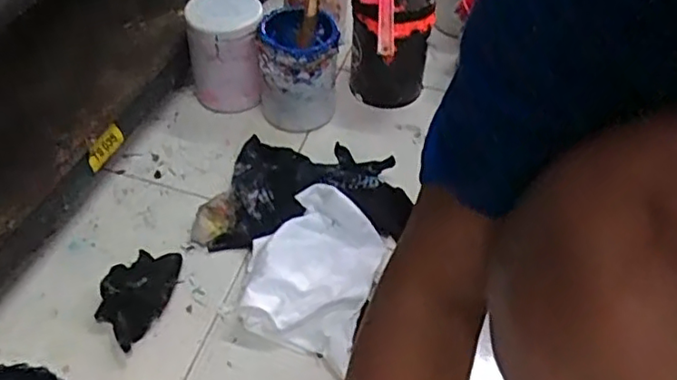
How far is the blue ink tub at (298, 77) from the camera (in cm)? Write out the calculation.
Edge pixels: (298, 7), (298, 132)
Actual span ≈ 16.5 cm
Span in pixels = 132 - 7 = 125 px
Focal length ≈ 620 px
Distance = focal length · actual span / span in pixels = 620 · 16.5 / 125 = 81.8 cm
